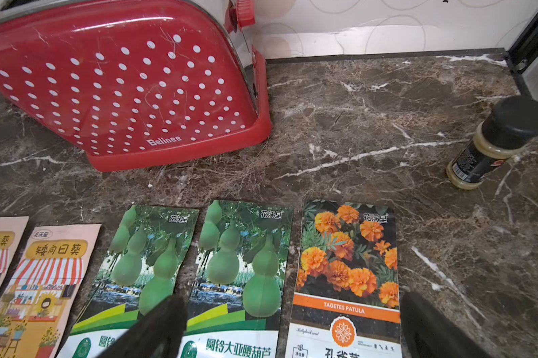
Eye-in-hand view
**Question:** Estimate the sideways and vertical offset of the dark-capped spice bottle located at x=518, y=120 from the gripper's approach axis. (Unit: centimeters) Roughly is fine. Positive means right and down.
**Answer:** (19, -4)

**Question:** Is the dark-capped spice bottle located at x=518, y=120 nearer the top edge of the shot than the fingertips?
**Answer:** yes

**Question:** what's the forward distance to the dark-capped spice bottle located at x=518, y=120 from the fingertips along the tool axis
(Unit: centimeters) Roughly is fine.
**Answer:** 13

